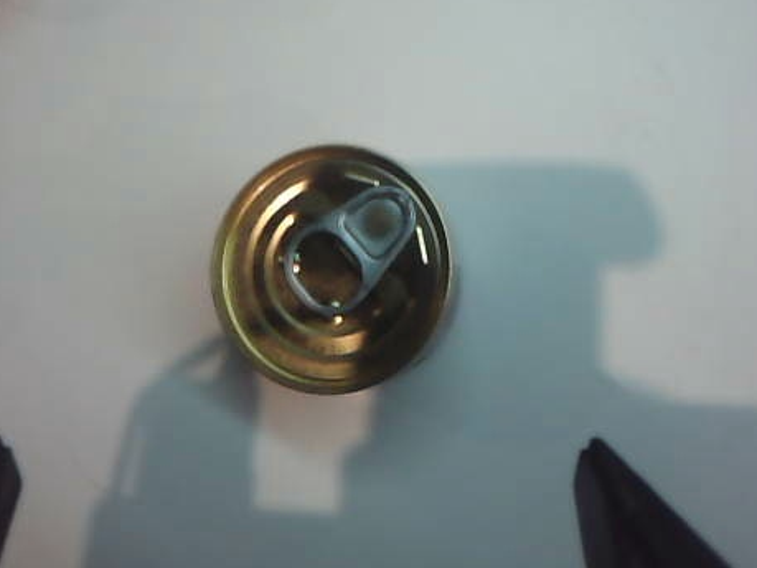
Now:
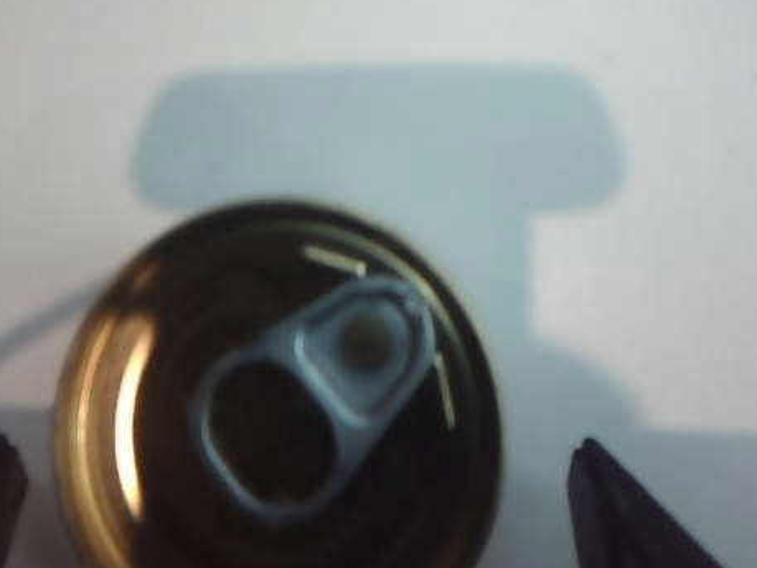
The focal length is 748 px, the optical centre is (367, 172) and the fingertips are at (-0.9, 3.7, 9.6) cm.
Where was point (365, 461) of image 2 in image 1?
[377, 282]
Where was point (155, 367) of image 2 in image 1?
[268, 240]
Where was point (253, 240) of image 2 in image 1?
[318, 169]
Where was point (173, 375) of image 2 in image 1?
[278, 246]
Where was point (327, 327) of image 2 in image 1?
[357, 213]
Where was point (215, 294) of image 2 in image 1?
[297, 199]
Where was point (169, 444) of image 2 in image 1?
[274, 278]
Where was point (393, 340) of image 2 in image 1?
[393, 219]
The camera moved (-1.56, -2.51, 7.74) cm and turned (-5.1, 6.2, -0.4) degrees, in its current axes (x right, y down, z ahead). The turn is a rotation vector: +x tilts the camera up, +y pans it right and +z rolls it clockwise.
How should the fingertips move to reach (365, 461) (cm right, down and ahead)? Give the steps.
Same point in image 1: (377, 282)
Lens distortion: small
With the camera's turn undone = (377, 282) rotated by (5.1, -6.2, 0.4) degrees = (296, 215)
Shift in y = 215 − 461 = -246 px
Pixels from centre = 215 − 172 = 43 px
Depth = (focal length × move down − pixels from centre × move ahead) ÷ shift = (748 × (-2.51) − 43 × 7.74) ÷ (-246) = (-1877.48 − 332.82) ÷ (-246) = -2210.3 ÷ (-246) = 9.0 cm
Right of the camera = (x − centre x) × depth ÷ focal length = (365 − 367) × 9.0 ÷ 748 = 0.0 cm
Down from the camera = (y − centre y) × depth ÷ focal length = (461 − 172) × 9.0 ÷ 748 = 3.5 cm
Offset = (right, down, depth) − fingertips = (0.0, 3.5, 9.0) − (-0.9, 3.7, 9.6) = (0.9, -0.2, -0.6) cm
Is that point where the fingertips would close? yes
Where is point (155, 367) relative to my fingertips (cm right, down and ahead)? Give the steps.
Same point in image 1: (268, 240)
Lens distortion: small
With the camera's turn undone = (268, 240) rotated by (5.1, -6.2, 0.4) degrees = (184, 173)
Shift in y = 173 − 367 = -194 px
Pixels from centre = 173 − 172 = 1 px
Depth = (focal length × move down − pixels from centre × move ahead) ÷ shift = (748 × (-2.51) − 1 × 7.74) ÷ (-194) = (-1877.48 − 7.74) ÷ (-194) = -1885.22 ÷ (-194) = 9.7 cm
Right of the camera = (x − centre x) × depth ÷ focal length = (155 − 367) × 9.7 ÷ 748 = -2.7 cm
Down from the camera = (y − centre y) × depth ÷ focal length = (367 − 172) × 9.7 ÷ 748 = 2.5 cm
Offset = (right, down, depth) − fingertips = (-2.7, 2.5, 9.7) − (-0.9, 3.7, 9.6) = (-1.8, -1.2, 0.1) cm
Is that point where the fingertips would close? maybe
